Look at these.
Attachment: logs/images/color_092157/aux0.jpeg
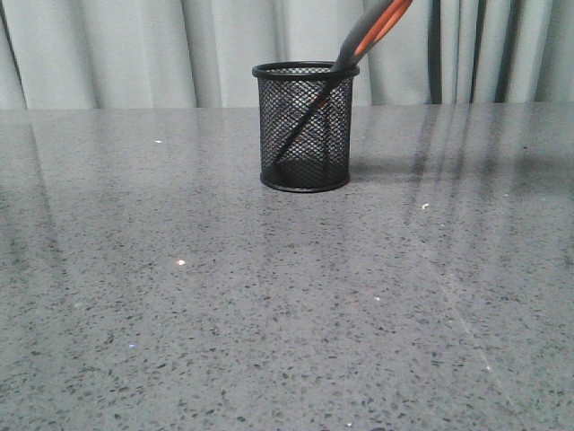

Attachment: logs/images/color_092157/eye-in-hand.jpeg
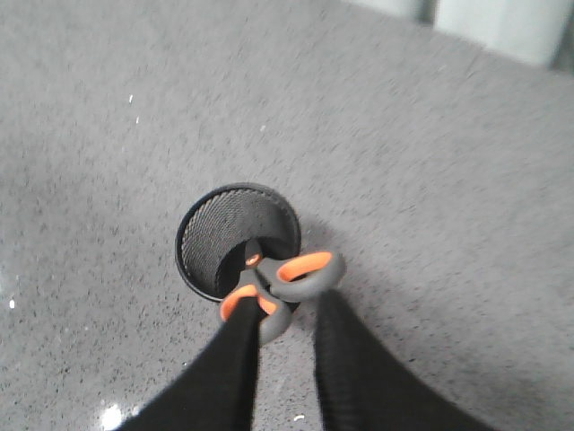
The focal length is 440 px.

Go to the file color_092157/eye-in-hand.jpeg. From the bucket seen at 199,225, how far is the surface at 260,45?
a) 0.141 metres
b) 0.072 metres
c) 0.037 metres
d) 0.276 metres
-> d) 0.276 metres
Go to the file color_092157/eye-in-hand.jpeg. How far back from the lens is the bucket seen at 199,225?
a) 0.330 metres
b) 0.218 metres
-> a) 0.330 metres
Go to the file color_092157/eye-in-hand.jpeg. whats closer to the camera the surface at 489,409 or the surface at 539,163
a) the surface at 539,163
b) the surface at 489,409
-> b) the surface at 489,409
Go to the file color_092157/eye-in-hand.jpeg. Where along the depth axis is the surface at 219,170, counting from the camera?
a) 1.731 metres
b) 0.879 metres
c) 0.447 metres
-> c) 0.447 metres
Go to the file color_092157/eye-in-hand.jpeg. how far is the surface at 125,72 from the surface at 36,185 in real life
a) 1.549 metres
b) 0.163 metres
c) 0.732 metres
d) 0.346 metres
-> b) 0.163 metres
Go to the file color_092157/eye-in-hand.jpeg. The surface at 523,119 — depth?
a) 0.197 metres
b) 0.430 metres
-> b) 0.430 metres
